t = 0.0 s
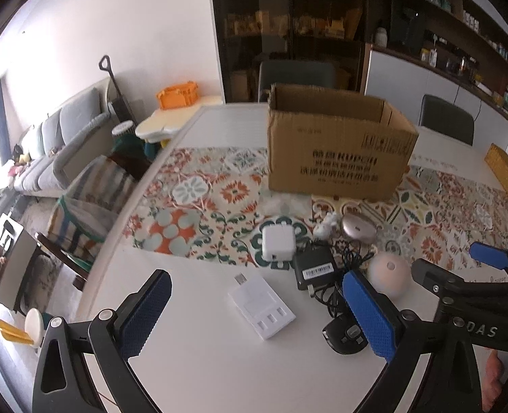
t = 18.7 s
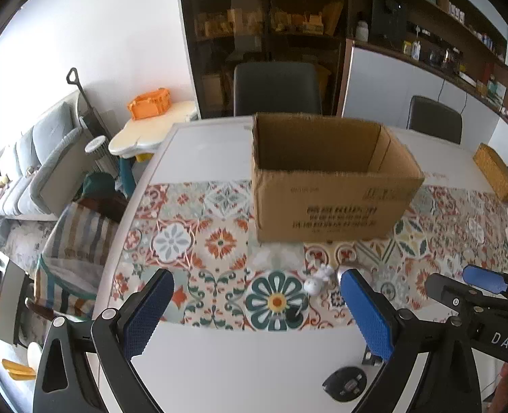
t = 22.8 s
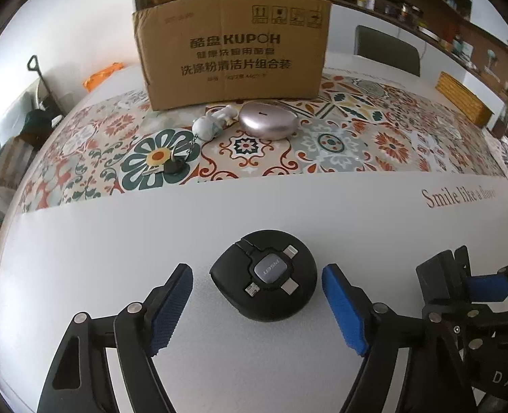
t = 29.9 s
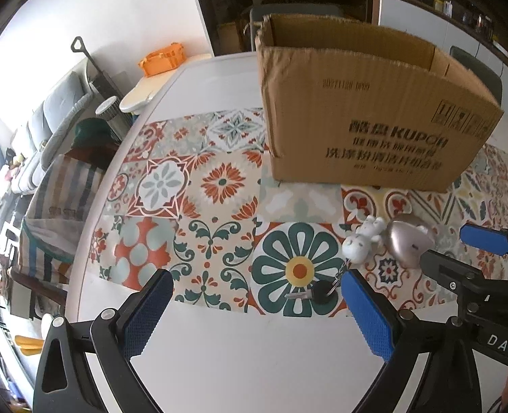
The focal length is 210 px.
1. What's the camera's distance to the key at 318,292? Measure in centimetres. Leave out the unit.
17.1
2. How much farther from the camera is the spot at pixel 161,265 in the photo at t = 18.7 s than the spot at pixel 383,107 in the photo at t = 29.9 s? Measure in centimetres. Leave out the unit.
19.8
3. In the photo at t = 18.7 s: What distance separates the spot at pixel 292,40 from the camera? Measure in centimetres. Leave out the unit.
88.8
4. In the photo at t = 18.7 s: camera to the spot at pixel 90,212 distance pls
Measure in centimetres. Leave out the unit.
37.5
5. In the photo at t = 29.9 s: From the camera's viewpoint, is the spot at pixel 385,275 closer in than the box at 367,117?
no
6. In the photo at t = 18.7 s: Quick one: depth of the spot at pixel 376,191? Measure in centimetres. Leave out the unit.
22.9
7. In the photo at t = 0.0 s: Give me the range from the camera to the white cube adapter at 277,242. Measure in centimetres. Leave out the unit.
26.8
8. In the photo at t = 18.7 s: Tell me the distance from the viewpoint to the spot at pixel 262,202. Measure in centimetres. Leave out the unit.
25.6
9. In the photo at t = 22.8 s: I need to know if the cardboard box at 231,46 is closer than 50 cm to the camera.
yes
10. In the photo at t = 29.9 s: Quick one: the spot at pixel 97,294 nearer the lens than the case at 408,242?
no
